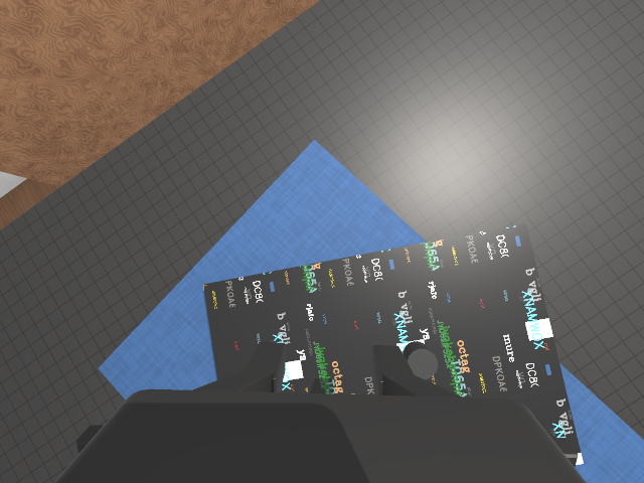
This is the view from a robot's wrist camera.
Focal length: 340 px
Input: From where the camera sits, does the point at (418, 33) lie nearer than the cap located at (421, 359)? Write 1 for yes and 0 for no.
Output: 0
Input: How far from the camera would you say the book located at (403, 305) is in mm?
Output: Roughly 218 mm from the viewpoint.
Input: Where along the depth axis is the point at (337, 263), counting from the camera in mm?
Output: Approximately 224 mm.
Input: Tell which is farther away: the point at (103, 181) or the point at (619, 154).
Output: The point at (103, 181) is the more distant one.
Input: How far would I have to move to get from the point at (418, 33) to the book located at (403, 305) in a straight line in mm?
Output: Roughly 194 mm in a straight line.
